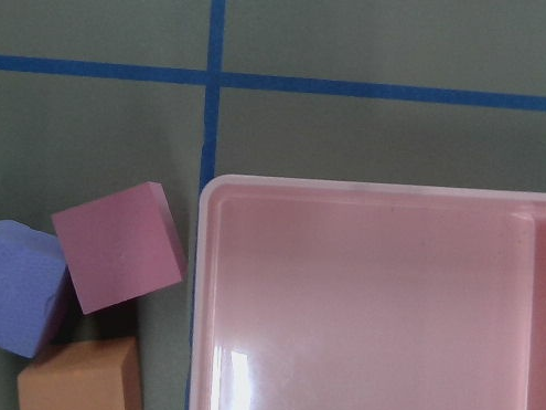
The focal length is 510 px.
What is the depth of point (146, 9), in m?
0.352
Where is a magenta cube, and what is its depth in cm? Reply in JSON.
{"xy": [119, 241], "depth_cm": 29.4}
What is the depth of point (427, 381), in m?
0.353
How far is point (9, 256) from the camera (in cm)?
29.3
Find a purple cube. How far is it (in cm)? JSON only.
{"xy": [4, 301], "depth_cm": 29.2}
